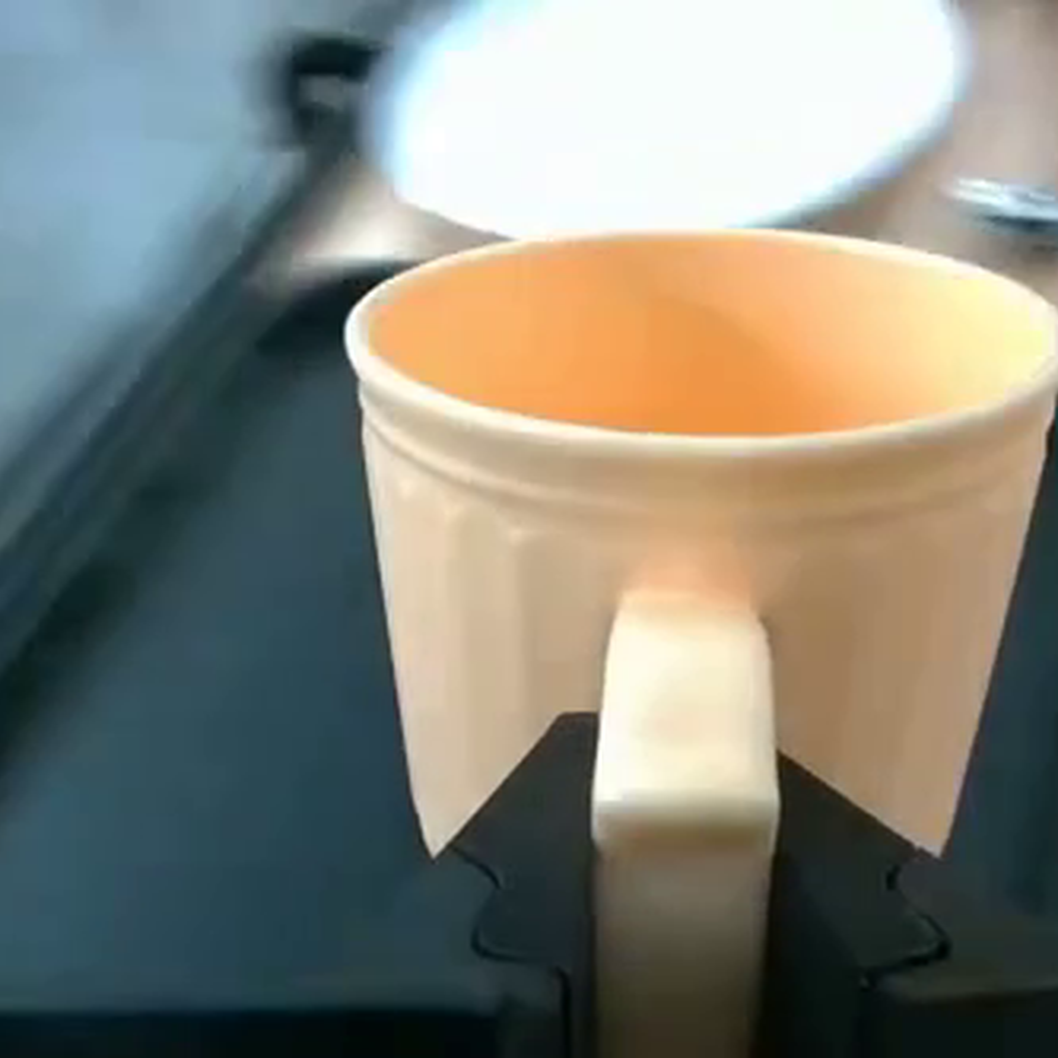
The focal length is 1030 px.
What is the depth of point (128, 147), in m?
2.26
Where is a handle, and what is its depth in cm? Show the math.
Position in the image: (684, 811)
Opposite edges: (595, 864), (770, 864)
Span in the image = 770 - 595 = 175 px
Physical span ≈ 1.3 cm
Distance from the camera = focal length × physical span / span in the image = 1030 × 1.3 / 175 = 7.7 cm
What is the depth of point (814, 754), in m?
0.11
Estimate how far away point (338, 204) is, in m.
0.48
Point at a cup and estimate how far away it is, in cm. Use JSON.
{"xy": [662, 522], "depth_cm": 9.6}
